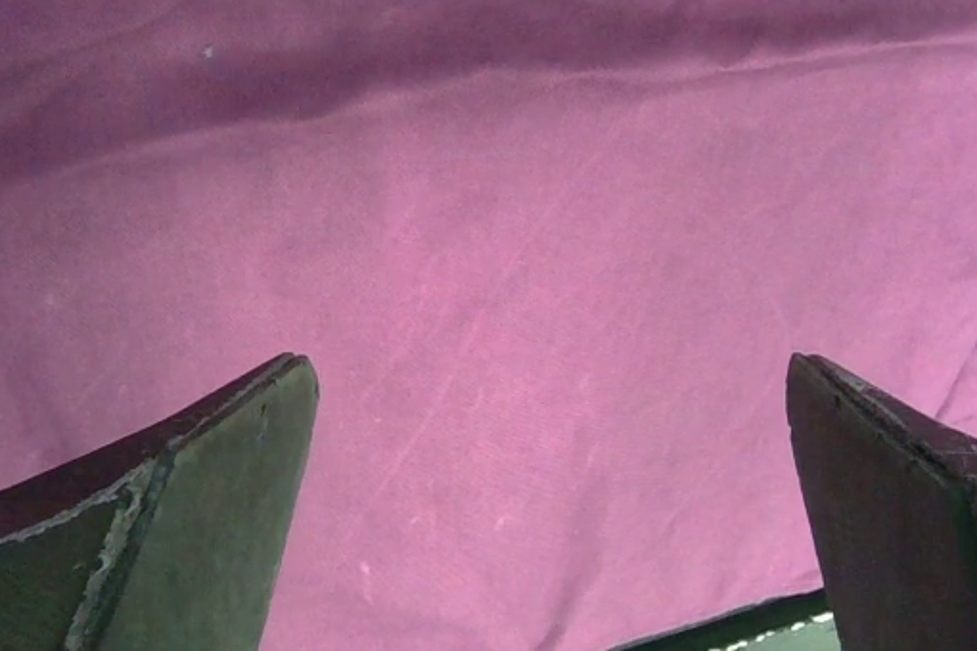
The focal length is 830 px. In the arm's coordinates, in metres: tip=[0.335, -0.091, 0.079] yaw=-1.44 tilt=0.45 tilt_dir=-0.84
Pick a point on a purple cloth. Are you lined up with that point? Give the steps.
Purple cloth: pixel (558, 100)
Going straight down, the gripper lands at: (455, 200)
Gap right in the picture: about 0.025 m
Gap up in the picture: about 0.022 m
Picture right, in the arm's axes = (cos(yaw), sin(yaw)) = (cos(-1.44), sin(-1.44)) = (0.130, -0.991)
Picture up, in the arm's axes = (-sin(yaw), cos(yaw)) = (0.991, 0.130)
Move = gap right * picture right + gap up * picture up = 0.025 * (0.130, -0.991) + 0.022 * (0.991, 0.130) = (0.025, -0.022) m
New position = tip + move = (0.335, -0.091) + (0.025, -0.022) = (0.360, -0.113) m
Distance to move = sqrt(0.025^2 + (-0.022)^2) = 0.033 m
Lined up (within 0.02 m)? 0.033 >= 0.02, so no
